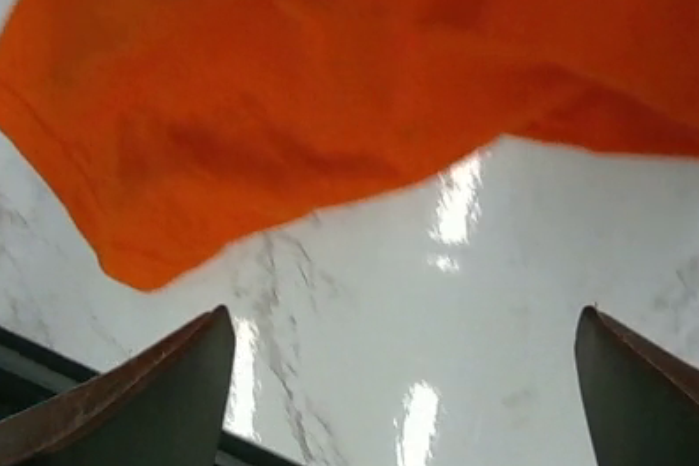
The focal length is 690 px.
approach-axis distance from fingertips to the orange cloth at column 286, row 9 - 11.3 cm
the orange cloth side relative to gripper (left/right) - left
